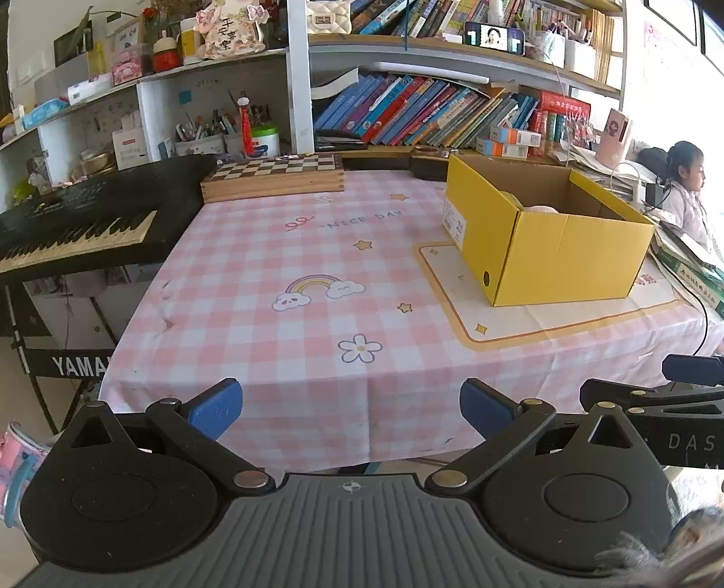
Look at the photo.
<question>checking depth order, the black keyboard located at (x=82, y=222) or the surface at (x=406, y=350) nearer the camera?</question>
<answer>surface at (x=406, y=350)</answer>
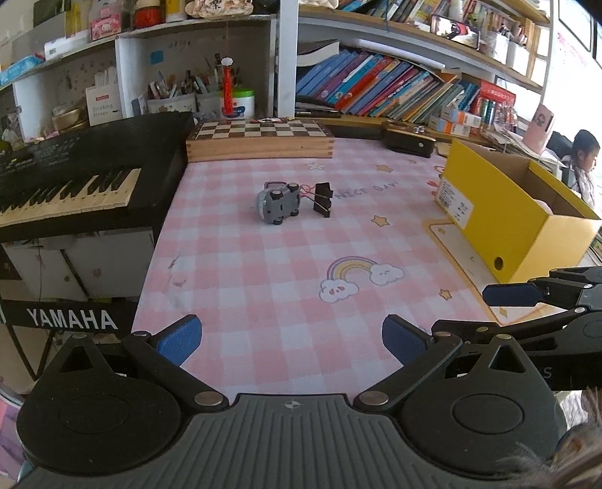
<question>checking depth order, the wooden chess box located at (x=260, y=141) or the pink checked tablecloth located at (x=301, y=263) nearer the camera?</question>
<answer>pink checked tablecloth</answer>
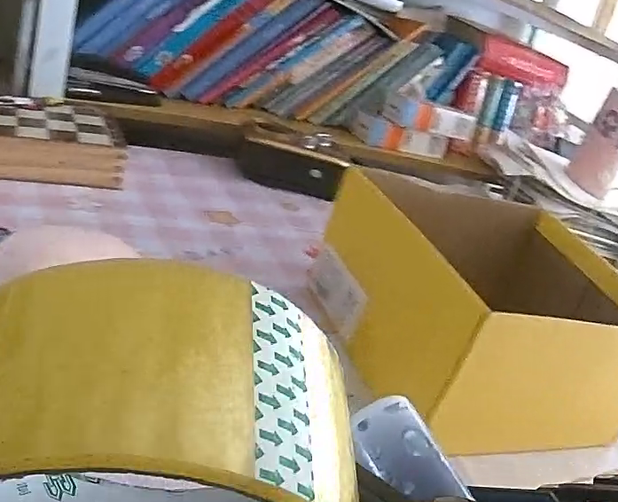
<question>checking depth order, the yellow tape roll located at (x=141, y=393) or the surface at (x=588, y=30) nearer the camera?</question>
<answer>yellow tape roll located at (x=141, y=393)</answer>
